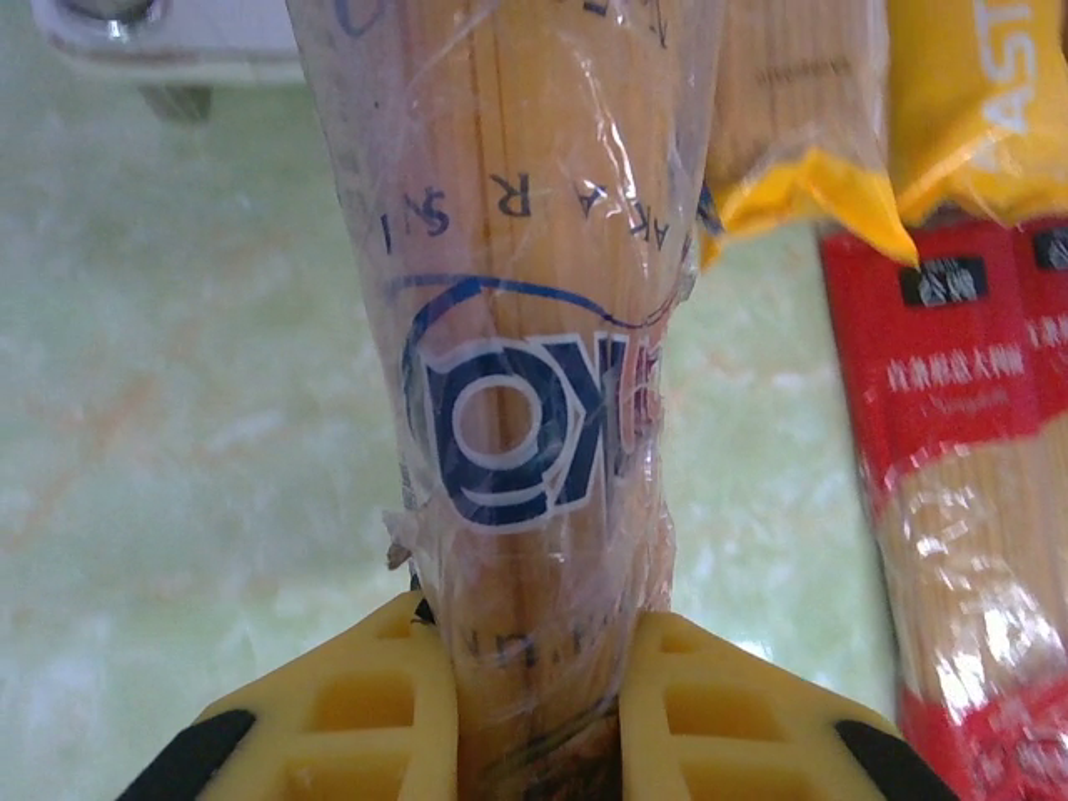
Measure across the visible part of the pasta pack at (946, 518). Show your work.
True span ≈ 7.8 cm
Edge pixels: (874, 527), (1054, 505)
Apparent span = √((1054 − 874)² + (527 − 505)²) = 181 px
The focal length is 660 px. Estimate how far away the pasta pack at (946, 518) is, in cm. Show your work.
Distance = focal length × true span ÷ apparent span = 660 × 7.8 ÷ 181 = 28.4 cm
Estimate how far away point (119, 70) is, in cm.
18.6
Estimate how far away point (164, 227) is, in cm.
24.3
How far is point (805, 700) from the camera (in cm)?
6.7
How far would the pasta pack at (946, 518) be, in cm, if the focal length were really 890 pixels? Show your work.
Distance = focal length × true span ÷ apparent span = 890 × 7.8 ÷ 181 = 38.4 cm
